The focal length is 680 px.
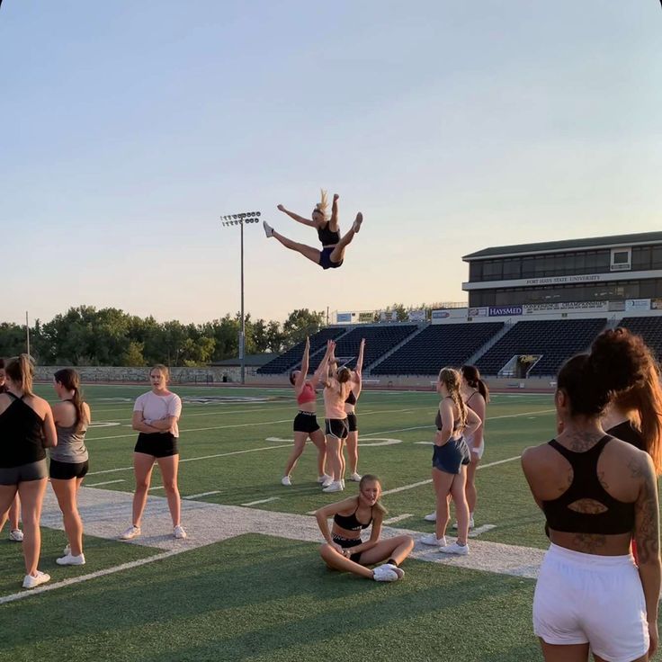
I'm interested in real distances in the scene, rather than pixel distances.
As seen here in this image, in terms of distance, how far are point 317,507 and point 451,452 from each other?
2631 millimetres

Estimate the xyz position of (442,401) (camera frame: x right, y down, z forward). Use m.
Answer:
(1.04, 0.66, 6.36)

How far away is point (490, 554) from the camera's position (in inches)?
253

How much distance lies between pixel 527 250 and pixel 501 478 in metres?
45.7

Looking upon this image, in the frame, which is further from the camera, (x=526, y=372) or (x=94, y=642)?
(x=526, y=372)

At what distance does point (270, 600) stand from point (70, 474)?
210cm

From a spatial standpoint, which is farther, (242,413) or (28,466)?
(242,413)

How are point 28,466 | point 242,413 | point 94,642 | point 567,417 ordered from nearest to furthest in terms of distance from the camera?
point 567,417 < point 94,642 < point 28,466 < point 242,413

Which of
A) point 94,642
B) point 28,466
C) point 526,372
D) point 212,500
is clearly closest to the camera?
point 94,642

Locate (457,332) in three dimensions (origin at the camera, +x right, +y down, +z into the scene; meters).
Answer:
(10.25, 0.11, 55.25)

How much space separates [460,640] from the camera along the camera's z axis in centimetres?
452

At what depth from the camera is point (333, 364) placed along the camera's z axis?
31.6 feet

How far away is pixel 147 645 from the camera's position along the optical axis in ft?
14.6

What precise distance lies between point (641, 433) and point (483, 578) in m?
3.10

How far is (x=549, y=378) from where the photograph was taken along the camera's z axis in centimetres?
4278

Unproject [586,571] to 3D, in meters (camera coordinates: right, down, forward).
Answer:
(0.94, 0.88, 2.49)

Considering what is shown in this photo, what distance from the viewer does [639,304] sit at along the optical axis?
48.3 m

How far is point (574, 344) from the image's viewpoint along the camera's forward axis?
46688 millimetres

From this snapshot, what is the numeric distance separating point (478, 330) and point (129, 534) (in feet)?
163

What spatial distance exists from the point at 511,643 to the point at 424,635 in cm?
57

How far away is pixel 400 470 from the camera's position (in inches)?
437

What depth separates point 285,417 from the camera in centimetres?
2144

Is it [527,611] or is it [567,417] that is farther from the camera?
[527,611]
